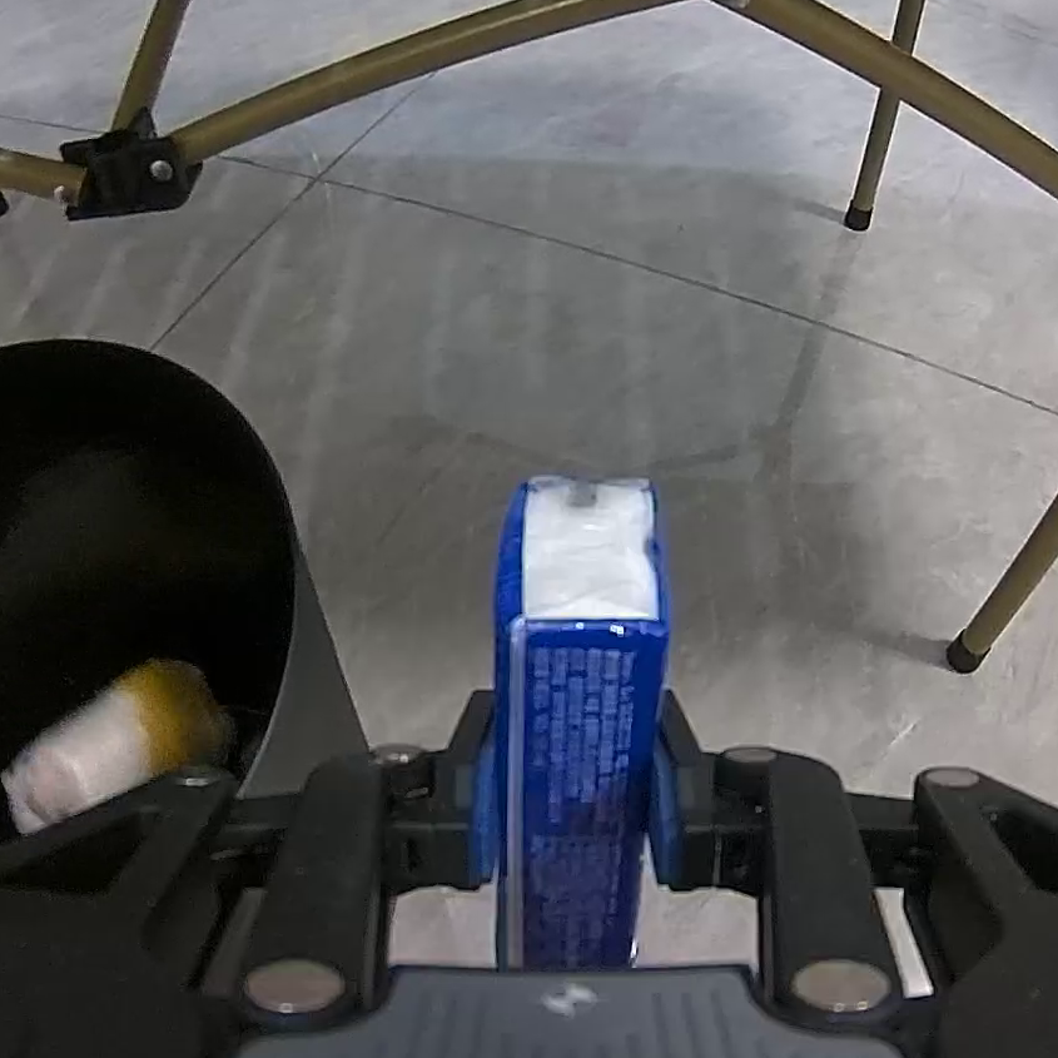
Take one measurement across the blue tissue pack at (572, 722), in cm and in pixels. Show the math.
Physical size ~ 2.0 cm
Endpoints: (499, 722), (657, 723)
Apparent size = sqrt((657 - 499)**2 + (723 - 722)**2) = 158 px
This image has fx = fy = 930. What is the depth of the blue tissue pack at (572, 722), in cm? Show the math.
Depth = focal length * physical size / apparent size = 930 * 2.0 / 158 = 11.8 cm
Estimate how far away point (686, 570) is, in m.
0.571
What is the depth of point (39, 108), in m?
0.896
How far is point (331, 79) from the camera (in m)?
0.265
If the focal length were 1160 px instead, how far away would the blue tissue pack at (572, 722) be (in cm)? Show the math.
Depth = focal length * physical size / apparent size = 1160 * 2.0 / 158 = 14.7 cm
